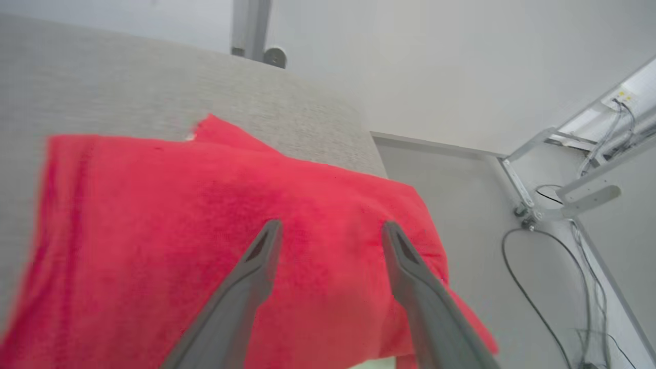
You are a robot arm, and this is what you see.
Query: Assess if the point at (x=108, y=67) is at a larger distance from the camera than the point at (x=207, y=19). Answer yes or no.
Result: no
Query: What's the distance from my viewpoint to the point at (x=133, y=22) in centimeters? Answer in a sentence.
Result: The point at (x=133, y=22) appears at a camera distance of 33.9 centimetres.
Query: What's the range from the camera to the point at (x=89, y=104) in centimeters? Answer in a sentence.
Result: The distance from the camera to the point at (x=89, y=104) is 17.3 centimetres.
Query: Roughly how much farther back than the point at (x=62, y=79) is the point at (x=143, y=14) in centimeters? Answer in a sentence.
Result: Seen from the camera, the point at (x=143, y=14) lies further off than the point at (x=62, y=79) by about 15.8 centimetres.
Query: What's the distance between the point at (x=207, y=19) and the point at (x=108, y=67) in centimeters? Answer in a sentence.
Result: The point at (x=207, y=19) and the point at (x=108, y=67) are 21.8 centimetres apart.
